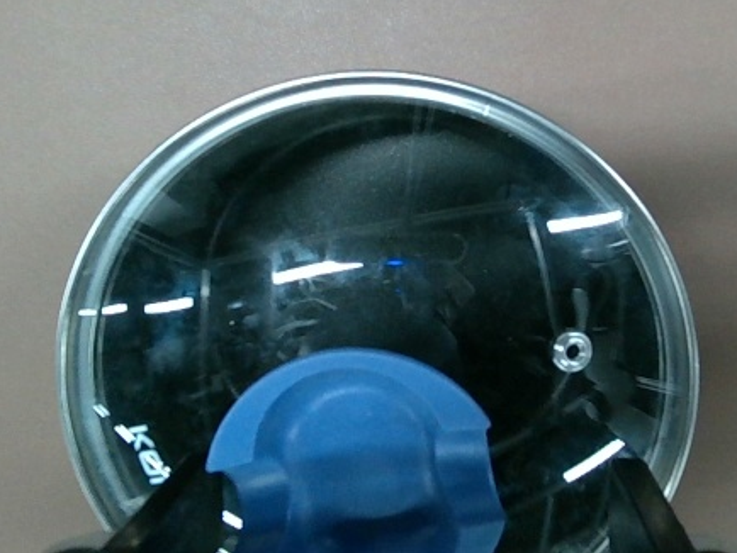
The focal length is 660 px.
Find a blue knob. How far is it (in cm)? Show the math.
Location: (359, 477)
Edge pixels: (236, 509), (490, 464)
Size in the image = √((490 − 236)² + (509 − 464)²) = 258 px
Actual size ≈ 5.4 cm
Distance = focal length × actual size ÷ size in the image = 660 × 5.4 ÷ 258 = 13.8 cm
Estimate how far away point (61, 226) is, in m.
0.26
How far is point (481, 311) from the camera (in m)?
0.19
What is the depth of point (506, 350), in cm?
18.6
